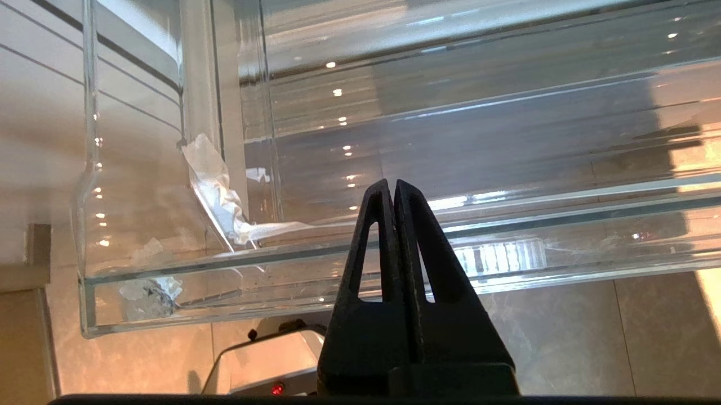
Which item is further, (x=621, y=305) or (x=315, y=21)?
(x=621, y=305)

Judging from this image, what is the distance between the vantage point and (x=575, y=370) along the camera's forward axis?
0.996 meters

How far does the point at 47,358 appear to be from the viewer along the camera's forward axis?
3.955 feet

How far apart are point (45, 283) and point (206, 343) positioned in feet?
2.014

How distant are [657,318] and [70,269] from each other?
1870mm

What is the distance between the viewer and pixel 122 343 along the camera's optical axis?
122.6 cm

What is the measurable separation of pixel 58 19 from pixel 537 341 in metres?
1.158

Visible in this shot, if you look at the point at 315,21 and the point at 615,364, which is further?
the point at 615,364

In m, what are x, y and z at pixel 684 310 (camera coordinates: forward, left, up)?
(0.955, -0.833, -0.292)

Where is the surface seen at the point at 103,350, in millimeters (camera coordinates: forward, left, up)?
(1236, 886, -514)

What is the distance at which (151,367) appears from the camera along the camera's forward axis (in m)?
1.199

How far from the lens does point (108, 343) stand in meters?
1.234

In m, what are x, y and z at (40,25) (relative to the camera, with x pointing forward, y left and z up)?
(0.295, 0.260, 0.139)

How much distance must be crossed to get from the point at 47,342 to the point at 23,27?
1357 mm

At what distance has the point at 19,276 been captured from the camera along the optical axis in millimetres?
1178

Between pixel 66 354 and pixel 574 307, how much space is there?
1.628 m

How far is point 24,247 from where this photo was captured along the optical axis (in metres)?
1.211

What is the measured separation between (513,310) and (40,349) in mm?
1502

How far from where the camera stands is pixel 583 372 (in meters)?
0.992

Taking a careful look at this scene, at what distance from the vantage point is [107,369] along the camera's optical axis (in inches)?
48.21
